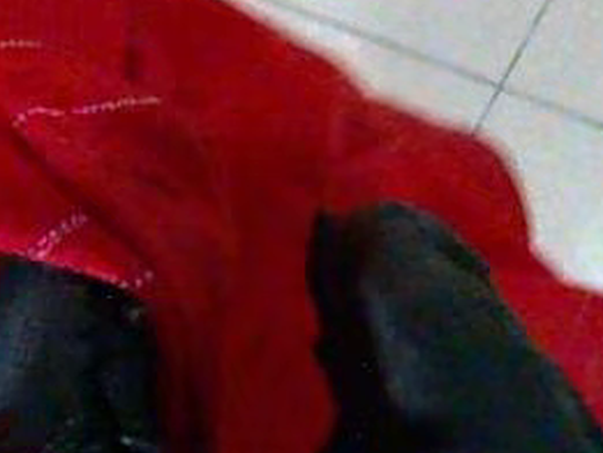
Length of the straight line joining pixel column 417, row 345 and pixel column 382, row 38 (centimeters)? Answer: That's roughly 85.1 cm.
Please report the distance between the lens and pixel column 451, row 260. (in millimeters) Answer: I'd estimate 80 mm.
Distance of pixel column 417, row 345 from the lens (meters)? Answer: Roughly 0.070 m.
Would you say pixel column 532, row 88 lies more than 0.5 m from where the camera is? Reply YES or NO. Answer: YES
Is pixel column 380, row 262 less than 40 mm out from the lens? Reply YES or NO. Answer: NO
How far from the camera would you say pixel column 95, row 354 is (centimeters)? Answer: That's 6.3 cm.
